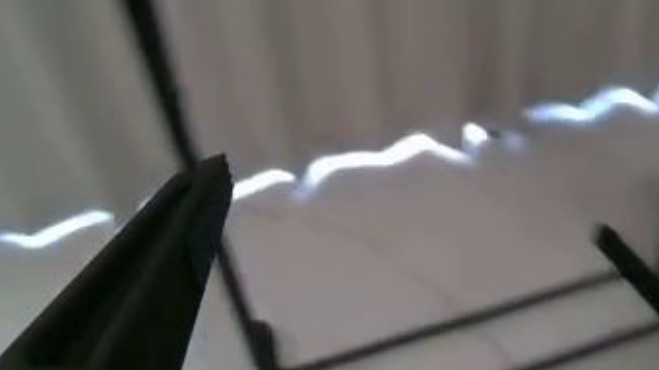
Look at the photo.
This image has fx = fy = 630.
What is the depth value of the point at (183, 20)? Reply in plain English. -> It's about 132 cm away.
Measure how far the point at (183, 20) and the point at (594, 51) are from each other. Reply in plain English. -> About 99 cm, straight-line.
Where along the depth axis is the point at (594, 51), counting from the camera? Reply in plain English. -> That's 153 cm.
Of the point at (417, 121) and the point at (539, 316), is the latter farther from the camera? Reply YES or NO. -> NO.
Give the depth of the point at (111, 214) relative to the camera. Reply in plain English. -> 154 cm from the camera.
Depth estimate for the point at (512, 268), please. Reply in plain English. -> About 125 cm.
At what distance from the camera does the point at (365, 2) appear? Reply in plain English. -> 136 cm from the camera.
